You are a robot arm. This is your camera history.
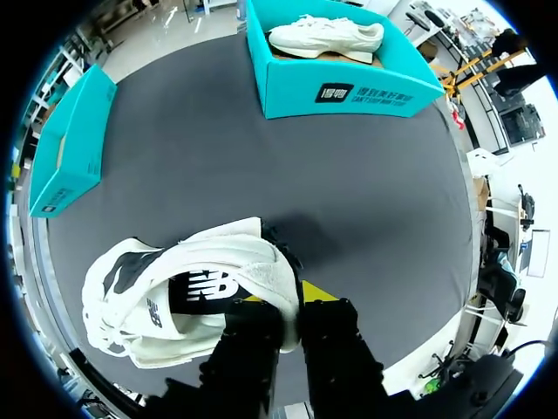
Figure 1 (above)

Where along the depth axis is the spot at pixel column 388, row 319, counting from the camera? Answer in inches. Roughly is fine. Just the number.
13
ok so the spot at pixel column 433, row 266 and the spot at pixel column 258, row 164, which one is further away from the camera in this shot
spot at pixel column 433, row 266
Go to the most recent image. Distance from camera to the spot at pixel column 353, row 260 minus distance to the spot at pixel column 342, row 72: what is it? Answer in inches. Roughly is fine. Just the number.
5
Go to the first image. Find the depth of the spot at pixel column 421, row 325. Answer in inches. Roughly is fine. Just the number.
14
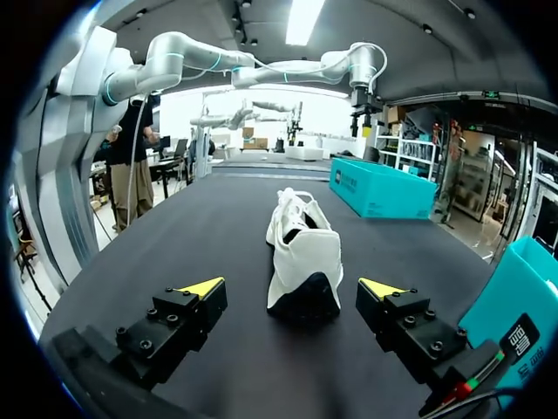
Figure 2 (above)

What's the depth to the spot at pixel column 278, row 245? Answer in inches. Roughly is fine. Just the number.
8
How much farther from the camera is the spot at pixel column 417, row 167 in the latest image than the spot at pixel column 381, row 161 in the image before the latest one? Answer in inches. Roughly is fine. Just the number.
115
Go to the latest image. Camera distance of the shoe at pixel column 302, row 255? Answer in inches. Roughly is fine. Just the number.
7
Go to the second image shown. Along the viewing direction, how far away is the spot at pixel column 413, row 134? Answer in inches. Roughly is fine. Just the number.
115
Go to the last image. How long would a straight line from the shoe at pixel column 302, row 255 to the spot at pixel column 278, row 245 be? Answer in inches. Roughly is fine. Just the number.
2
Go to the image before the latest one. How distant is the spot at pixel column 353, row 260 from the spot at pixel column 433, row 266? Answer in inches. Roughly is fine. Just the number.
10
